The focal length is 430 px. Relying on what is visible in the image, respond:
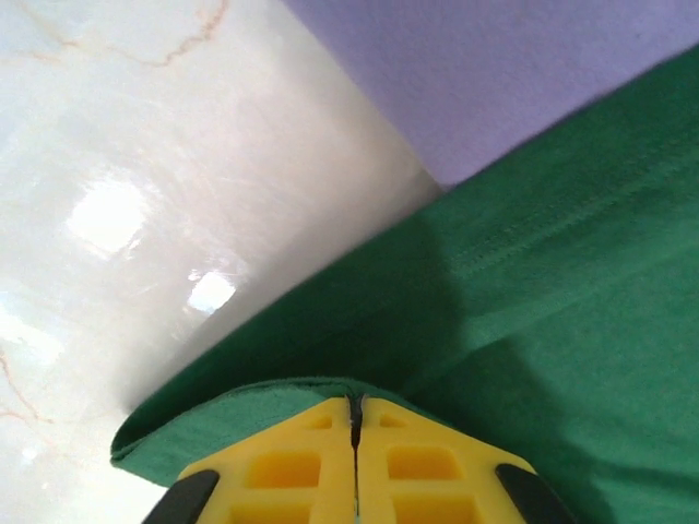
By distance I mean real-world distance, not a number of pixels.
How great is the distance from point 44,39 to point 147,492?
185 mm

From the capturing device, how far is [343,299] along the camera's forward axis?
5.04 inches

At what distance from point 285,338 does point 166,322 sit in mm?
45

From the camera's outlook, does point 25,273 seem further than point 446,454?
Yes

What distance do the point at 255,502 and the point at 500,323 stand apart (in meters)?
0.088

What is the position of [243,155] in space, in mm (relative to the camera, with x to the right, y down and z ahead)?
(-30, -30, 122)

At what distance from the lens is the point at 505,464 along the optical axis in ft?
0.207

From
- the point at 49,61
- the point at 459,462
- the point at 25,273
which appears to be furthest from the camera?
the point at 25,273

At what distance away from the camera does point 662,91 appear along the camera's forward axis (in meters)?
0.103

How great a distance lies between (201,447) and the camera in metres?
0.152

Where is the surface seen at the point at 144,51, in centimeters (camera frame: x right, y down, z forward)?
(-5.2, -5.3, 10.7)

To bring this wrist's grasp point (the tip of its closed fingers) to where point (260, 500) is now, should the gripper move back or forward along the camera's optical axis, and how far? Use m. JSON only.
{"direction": "back", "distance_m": 0.035}

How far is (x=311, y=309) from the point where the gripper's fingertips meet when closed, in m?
0.045

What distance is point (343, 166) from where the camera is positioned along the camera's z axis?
124 mm

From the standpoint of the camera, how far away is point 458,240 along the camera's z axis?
118 millimetres

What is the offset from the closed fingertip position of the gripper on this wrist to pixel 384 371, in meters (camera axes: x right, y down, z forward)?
(0.009, -0.001, 0.040)

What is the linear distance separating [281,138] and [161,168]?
3.6cm

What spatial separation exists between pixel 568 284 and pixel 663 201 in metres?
0.030

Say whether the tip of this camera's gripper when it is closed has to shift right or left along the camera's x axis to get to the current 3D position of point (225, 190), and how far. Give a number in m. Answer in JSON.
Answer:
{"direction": "left", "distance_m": 0.038}

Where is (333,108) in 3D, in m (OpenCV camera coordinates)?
(-0.004, -0.041, 0.116)

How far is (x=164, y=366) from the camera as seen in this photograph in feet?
0.518

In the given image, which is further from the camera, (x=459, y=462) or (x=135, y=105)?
(x=135, y=105)

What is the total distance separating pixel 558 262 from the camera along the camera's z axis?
0.115m

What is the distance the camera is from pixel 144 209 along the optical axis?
0.128 m

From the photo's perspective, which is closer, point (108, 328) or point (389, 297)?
point (389, 297)

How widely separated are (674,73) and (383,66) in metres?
0.070

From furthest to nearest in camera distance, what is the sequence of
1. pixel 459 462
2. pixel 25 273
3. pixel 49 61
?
pixel 25 273 > pixel 49 61 > pixel 459 462
